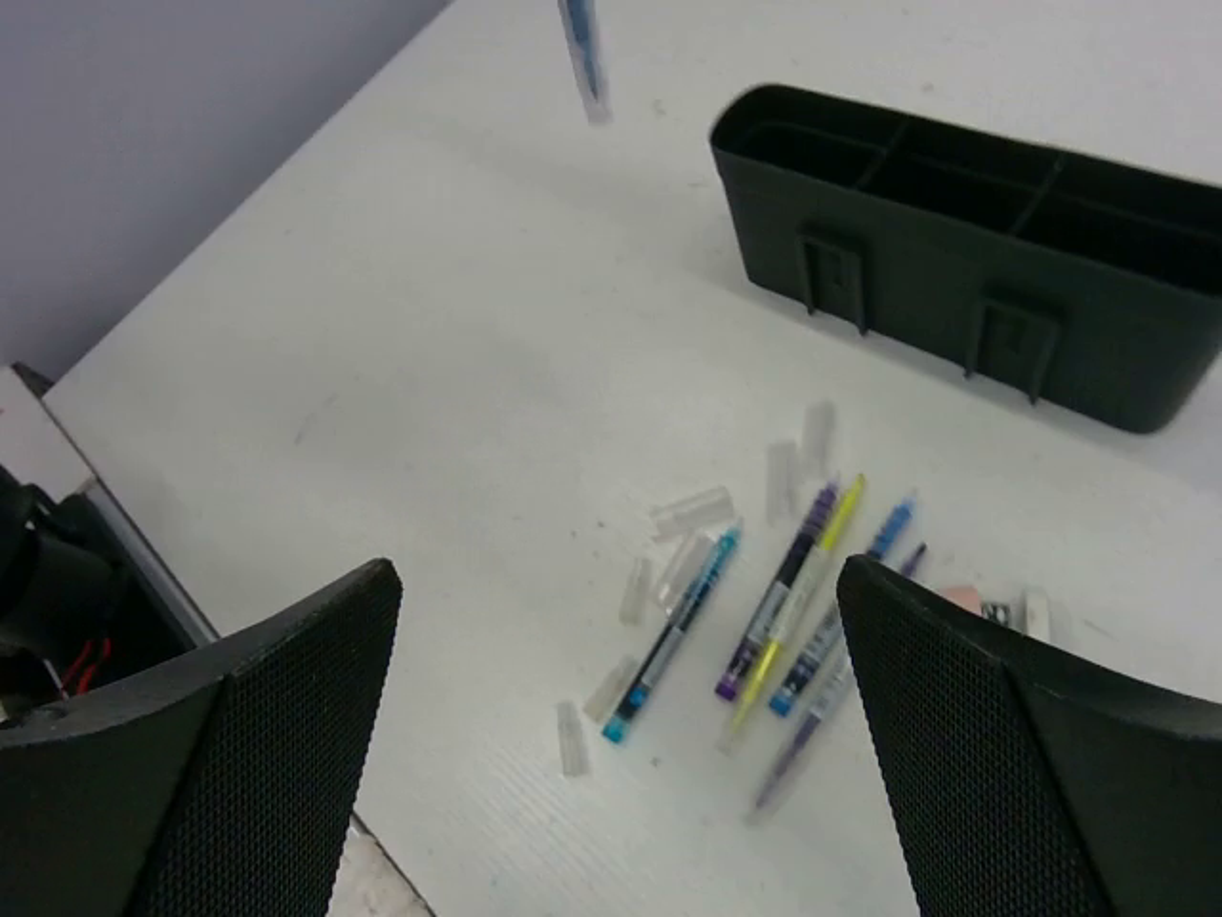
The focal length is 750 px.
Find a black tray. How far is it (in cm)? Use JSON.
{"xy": [1058, 272], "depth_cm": 28.7}
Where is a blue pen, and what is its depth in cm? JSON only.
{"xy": [808, 663], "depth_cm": 33.0}
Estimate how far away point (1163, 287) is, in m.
0.264
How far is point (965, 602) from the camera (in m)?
0.308
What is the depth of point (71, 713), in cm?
7.6
